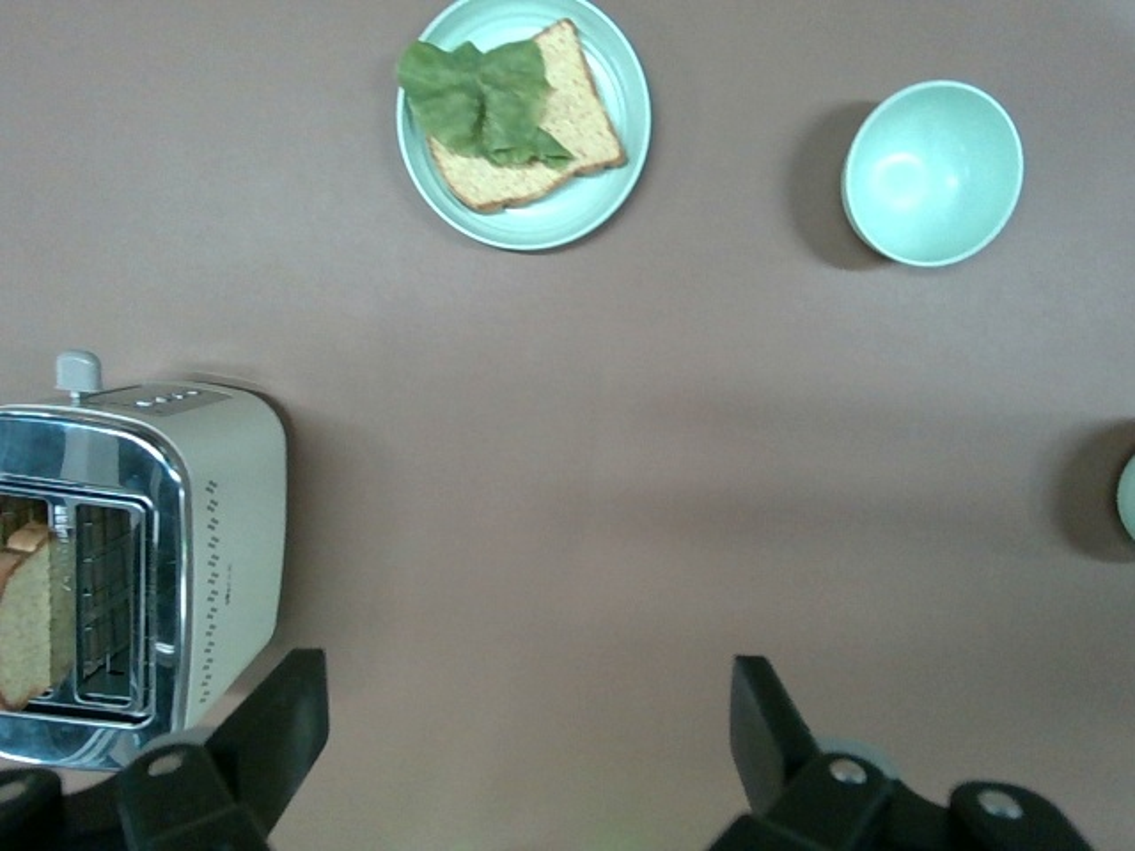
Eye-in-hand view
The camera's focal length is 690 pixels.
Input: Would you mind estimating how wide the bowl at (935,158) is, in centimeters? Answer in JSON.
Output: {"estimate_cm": 13.5}
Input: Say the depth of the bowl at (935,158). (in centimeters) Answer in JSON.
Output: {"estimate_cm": 55.8}
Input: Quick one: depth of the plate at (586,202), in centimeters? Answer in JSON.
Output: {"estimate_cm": 56.4}
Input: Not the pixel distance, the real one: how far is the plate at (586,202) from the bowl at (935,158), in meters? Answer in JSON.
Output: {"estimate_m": 0.288}
